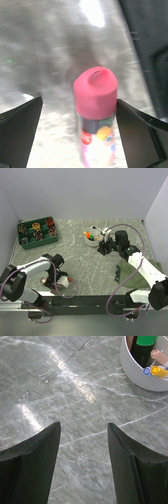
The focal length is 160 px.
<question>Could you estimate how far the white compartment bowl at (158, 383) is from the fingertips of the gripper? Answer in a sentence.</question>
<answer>The straight-line distance between the gripper tips and the white compartment bowl at (158, 383) is 16.6 centimetres.</answer>
